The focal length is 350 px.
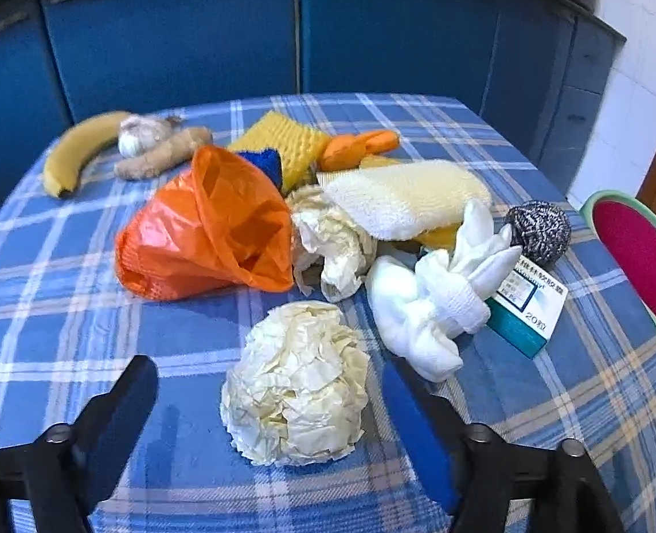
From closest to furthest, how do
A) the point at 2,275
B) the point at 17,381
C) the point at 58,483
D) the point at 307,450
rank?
the point at 58,483 < the point at 307,450 < the point at 17,381 < the point at 2,275

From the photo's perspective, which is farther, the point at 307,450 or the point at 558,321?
the point at 558,321

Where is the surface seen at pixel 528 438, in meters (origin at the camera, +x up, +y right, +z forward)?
(-0.082, 0.102, 0.139)

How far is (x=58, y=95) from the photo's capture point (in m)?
0.37

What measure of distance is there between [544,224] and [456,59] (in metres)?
0.60

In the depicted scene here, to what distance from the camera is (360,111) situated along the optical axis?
0.37m

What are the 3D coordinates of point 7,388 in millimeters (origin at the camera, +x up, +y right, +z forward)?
(-70, -174, 127)

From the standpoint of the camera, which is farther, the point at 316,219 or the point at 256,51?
the point at 256,51

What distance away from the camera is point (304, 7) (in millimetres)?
444

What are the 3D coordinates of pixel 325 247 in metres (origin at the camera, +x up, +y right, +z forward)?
(0.008, -0.001, 0.161)

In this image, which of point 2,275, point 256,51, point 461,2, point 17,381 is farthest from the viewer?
point 461,2

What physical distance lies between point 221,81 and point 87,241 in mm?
386

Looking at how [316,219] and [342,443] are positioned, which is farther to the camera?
[316,219]

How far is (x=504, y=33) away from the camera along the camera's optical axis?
606 mm

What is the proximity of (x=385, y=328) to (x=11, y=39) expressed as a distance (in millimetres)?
586

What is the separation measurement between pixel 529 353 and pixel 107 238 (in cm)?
27.8

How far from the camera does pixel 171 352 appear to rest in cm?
16.0

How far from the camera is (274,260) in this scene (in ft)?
0.54

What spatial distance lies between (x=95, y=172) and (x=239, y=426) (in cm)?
28.8

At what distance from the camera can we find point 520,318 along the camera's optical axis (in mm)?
165

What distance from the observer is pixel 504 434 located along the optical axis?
14.1 cm

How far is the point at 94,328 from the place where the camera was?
0.16 m

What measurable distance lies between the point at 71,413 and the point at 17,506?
2.43 inches
